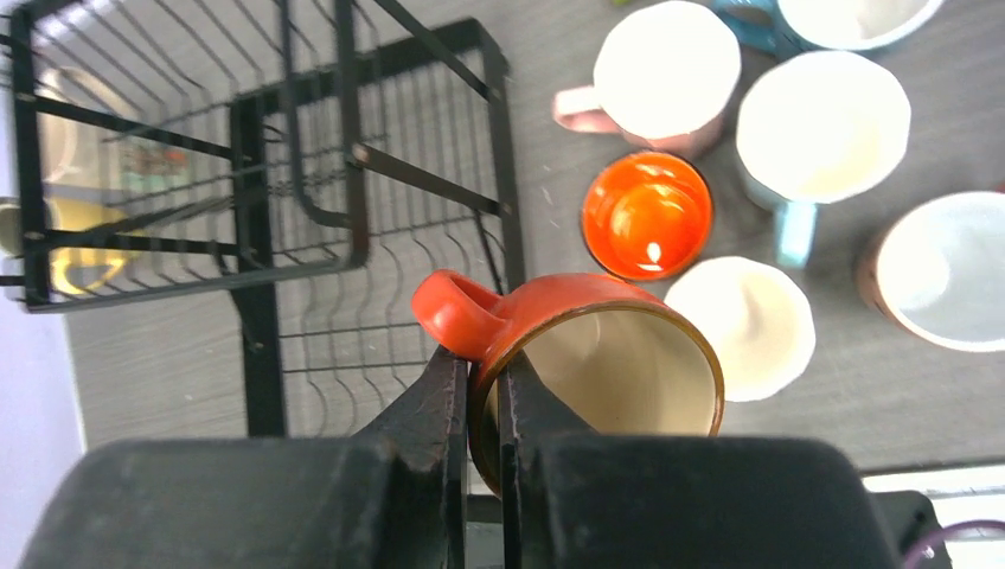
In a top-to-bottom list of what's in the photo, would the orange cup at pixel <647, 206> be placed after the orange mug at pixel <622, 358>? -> no
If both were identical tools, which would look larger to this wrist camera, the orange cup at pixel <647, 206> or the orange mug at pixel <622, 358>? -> the orange mug
